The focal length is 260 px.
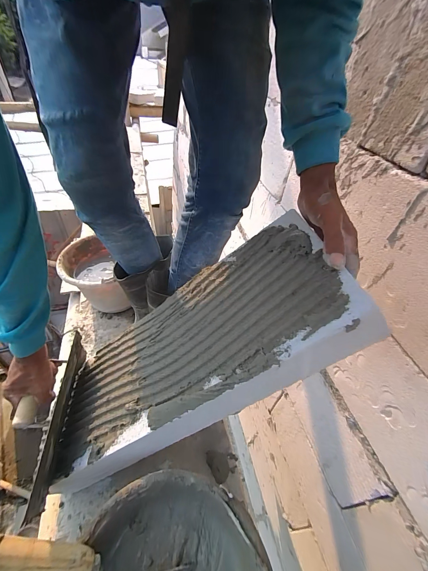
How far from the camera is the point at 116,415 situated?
0.40 metres

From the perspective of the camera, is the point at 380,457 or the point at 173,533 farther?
the point at 380,457

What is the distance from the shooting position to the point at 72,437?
437 mm

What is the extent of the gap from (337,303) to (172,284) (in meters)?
0.34

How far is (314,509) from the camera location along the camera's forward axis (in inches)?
27.44

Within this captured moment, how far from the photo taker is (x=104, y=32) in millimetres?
333

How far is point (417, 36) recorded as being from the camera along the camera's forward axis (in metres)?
0.34

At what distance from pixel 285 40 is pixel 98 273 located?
663mm

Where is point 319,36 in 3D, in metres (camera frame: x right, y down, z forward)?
(0.113, -0.268, 0.281)

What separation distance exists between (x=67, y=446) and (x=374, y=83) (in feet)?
2.49

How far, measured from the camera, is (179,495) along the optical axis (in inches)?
15.34

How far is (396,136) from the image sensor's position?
0.38 m

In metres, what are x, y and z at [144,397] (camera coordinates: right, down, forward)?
(-0.102, 0.164, 0.381)

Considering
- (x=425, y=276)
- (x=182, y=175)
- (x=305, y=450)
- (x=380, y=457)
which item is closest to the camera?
(x=425, y=276)

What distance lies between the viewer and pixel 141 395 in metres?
0.39

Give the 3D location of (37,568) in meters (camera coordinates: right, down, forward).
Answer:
(-0.178, 0.286, 0.264)

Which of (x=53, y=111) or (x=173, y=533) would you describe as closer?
(x=53, y=111)

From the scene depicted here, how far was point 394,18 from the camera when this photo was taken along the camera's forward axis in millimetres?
364

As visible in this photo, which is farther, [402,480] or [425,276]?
[402,480]

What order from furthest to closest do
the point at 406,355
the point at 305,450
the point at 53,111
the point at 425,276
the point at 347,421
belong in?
1. the point at 305,450
2. the point at 347,421
3. the point at 406,355
4. the point at 425,276
5. the point at 53,111

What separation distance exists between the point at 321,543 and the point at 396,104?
97.8 centimetres

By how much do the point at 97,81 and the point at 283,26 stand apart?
23.7 cm

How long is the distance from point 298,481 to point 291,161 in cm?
88.4
